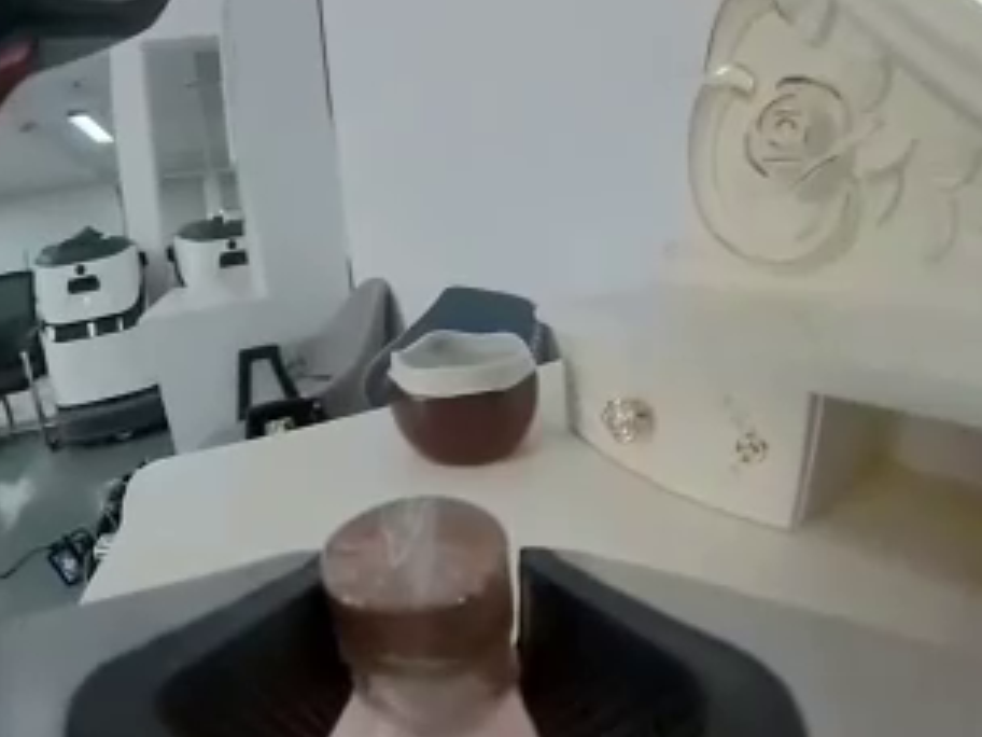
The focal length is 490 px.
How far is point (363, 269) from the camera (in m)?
1.250
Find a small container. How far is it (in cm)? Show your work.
Position in the image: (463, 392)
Edge pixels: (392, 397), (534, 397)
Size in pixels = 534 - 392 = 142 px
Real size ≈ 8.6 cm
Distance = focal length × real size / size in pixels = 490 × 8.6 / 142 = 29.7 cm
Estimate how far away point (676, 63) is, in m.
0.320
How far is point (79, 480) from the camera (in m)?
1.640
